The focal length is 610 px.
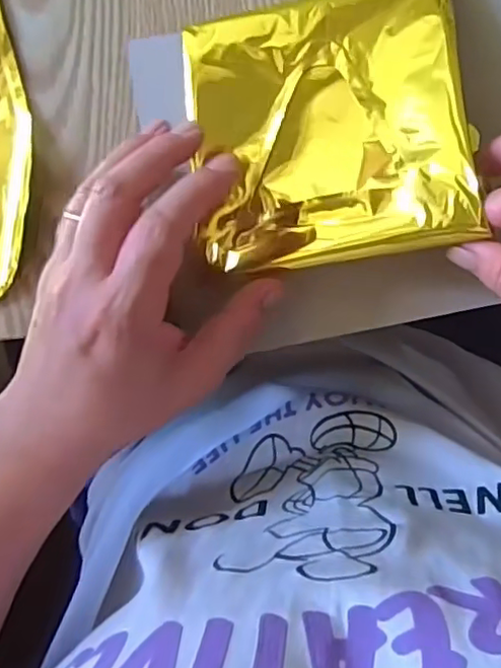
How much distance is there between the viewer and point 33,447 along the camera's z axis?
0.921 ft

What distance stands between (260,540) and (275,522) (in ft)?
0.06

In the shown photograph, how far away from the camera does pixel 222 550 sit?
0.896 feet

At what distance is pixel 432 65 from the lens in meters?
0.25

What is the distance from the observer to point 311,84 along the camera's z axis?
28.2 centimetres

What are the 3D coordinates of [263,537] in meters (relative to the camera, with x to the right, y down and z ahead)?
(0.009, 0.081, 0.279)

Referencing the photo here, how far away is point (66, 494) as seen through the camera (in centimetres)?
30.9

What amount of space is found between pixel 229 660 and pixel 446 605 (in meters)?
0.07

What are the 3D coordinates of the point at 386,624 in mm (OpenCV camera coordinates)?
(47, 92, 214)

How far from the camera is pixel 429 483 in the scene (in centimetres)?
32.2

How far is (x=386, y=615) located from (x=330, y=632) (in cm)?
1.9

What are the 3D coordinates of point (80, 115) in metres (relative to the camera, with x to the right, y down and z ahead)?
(-0.083, -0.114, 0.317)

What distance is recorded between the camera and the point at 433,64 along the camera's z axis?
254mm

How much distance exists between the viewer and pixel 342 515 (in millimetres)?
287

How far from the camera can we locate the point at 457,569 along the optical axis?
0.775 ft
